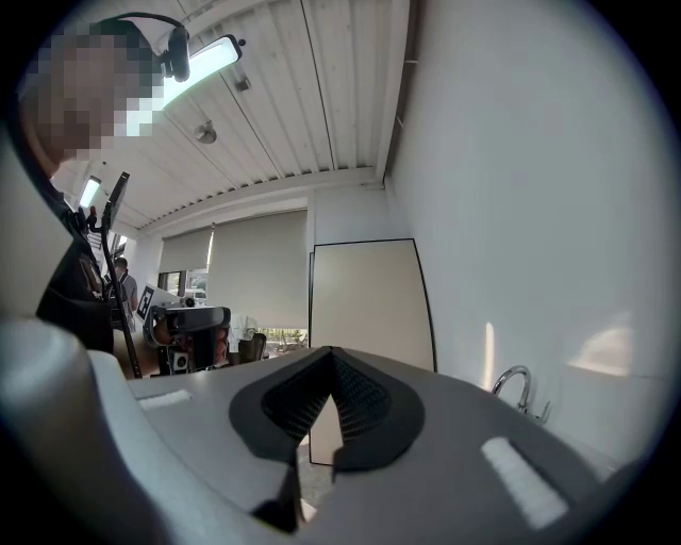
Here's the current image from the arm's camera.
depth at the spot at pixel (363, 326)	1.14 meters
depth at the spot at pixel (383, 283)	1.24 meters
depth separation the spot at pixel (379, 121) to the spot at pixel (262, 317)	0.77 meters
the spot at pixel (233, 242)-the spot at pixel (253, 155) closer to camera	the spot at pixel (253, 155)
